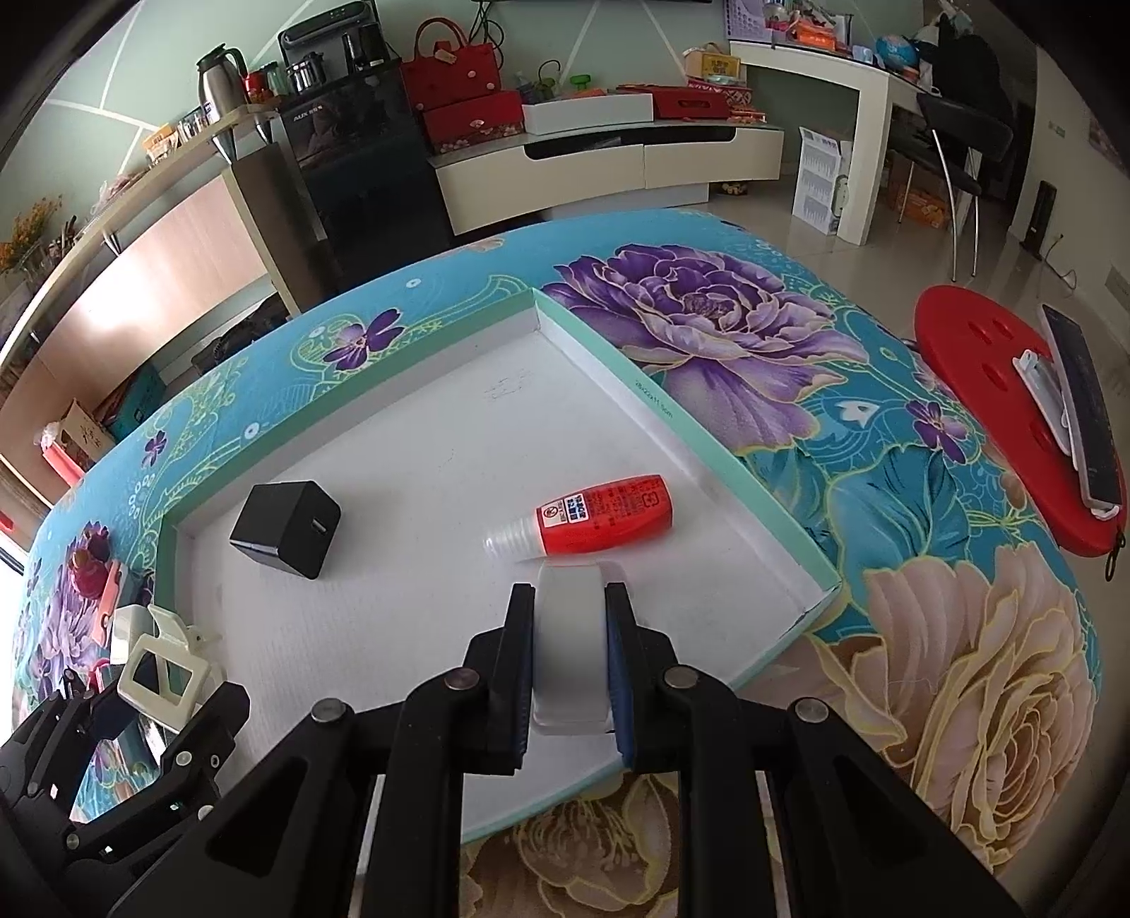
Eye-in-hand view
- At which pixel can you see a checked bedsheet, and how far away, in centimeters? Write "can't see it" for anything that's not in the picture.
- can't see it
